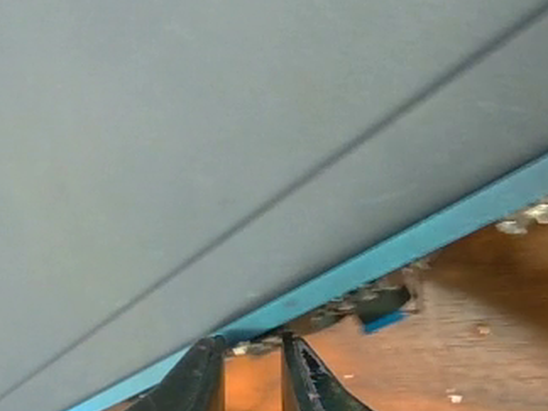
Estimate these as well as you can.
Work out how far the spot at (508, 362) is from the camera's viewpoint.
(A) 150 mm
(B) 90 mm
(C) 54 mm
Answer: A
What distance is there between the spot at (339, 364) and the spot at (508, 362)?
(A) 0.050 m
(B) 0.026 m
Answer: A
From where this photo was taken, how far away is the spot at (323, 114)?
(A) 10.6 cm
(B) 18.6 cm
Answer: A
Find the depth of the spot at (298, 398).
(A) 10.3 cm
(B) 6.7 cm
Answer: A
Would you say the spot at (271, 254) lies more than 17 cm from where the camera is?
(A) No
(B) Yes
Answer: A
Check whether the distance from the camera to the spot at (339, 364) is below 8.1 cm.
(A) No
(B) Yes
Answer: A
